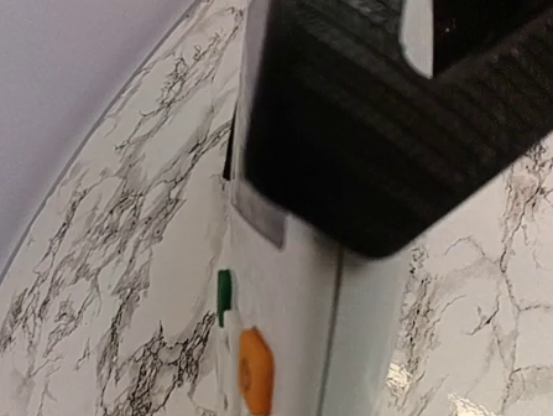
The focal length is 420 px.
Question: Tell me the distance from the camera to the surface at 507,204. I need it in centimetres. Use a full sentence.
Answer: Seen from the camera, the surface at 507,204 lies at a depth of 27.5 cm.

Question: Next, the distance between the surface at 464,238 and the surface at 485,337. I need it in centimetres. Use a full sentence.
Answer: A string stretched from the surface at 464,238 to the surface at 485,337 would measure 7.2 cm.

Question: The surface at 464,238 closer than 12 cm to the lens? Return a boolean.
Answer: false

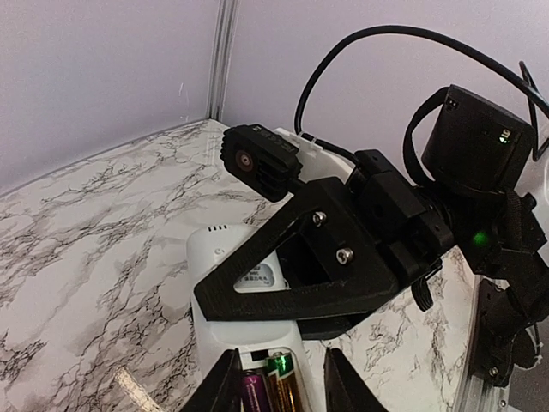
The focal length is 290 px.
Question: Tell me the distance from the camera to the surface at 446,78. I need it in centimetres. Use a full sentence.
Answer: Seen from the camera, the surface at 446,78 lies at a depth of 42.3 cm.

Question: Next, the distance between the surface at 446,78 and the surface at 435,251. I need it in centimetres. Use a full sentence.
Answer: A string stretched from the surface at 446,78 to the surface at 435,251 would measure 46.5 cm.

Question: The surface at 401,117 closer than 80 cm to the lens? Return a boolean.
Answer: true

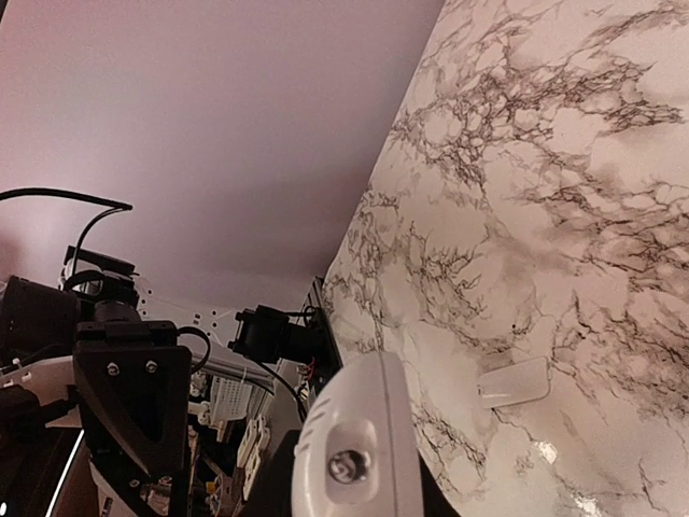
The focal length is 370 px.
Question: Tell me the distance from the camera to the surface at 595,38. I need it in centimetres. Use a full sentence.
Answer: Seen from the camera, the surface at 595,38 lies at a depth of 22.1 cm.

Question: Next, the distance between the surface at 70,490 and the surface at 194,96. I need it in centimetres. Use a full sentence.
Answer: A string stretched from the surface at 70,490 to the surface at 194,96 would measure 455.1 cm.

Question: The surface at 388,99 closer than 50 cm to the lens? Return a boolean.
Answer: false

